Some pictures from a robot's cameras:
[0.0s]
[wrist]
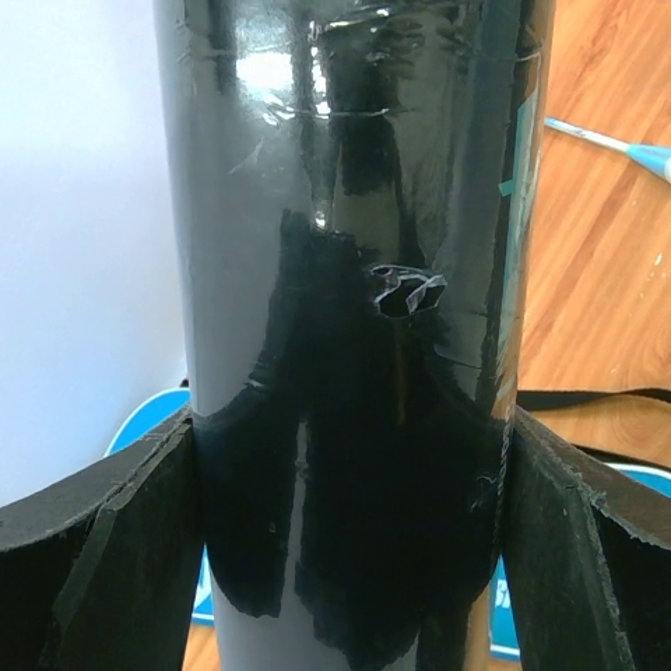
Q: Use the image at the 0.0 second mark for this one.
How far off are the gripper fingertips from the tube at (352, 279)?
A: about 66 millimeters
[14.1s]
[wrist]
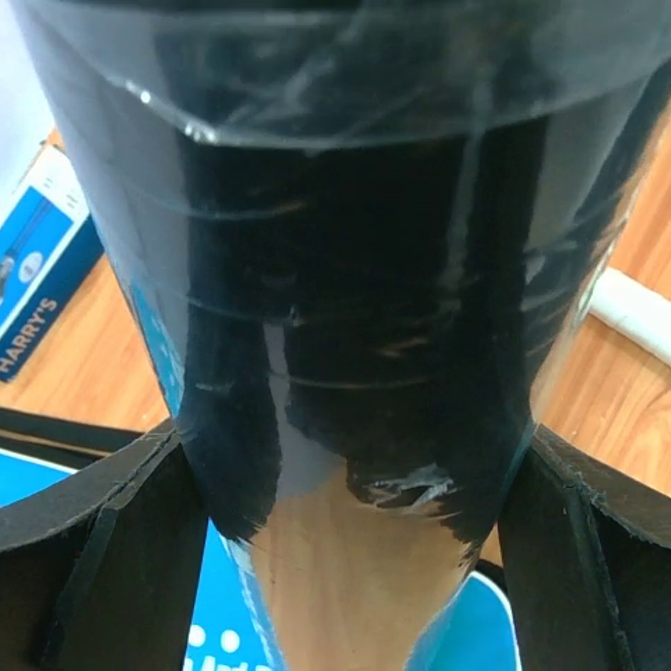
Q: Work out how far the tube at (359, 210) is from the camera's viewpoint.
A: about 54 millimeters
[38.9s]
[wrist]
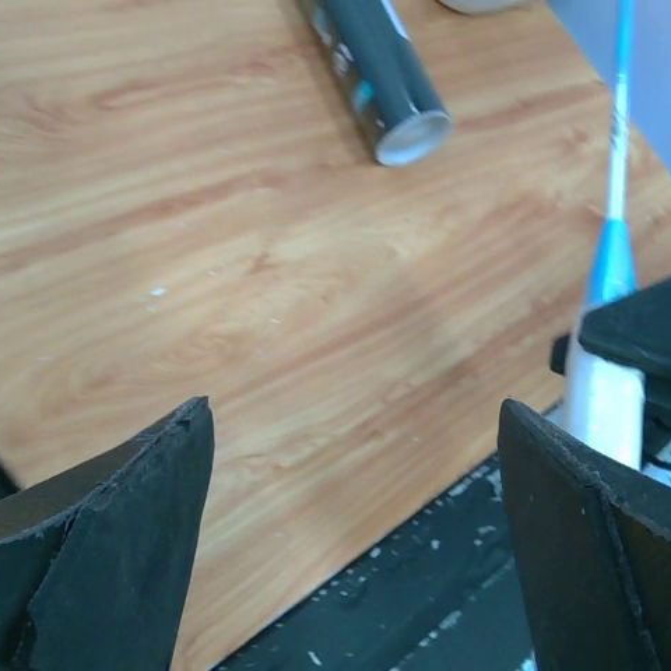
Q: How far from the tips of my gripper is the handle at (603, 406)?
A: about 98 millimeters
